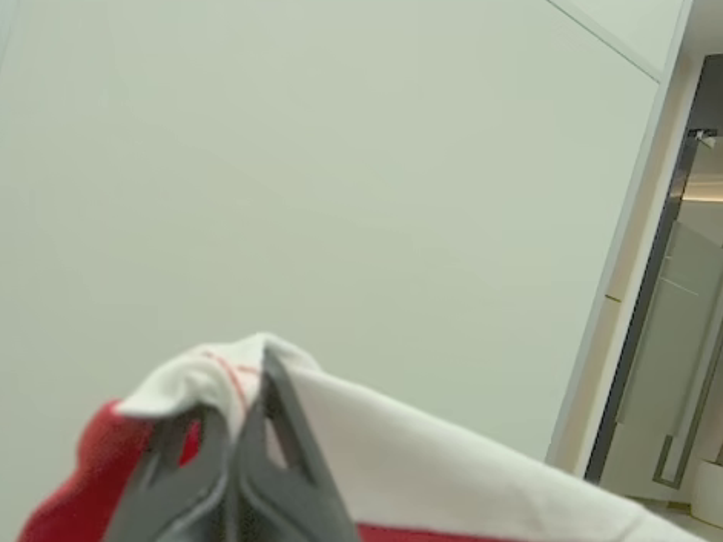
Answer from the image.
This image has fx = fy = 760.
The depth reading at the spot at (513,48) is one thousand ninety-five millimetres.
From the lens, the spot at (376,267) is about nine hundred seventy millimetres away.
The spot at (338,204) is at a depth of nine hundred twenty millimetres.
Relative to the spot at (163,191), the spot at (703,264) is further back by three thousand six hundred seventy-six millimetres.
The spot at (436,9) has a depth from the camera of nine hundred ninety-five millimetres.
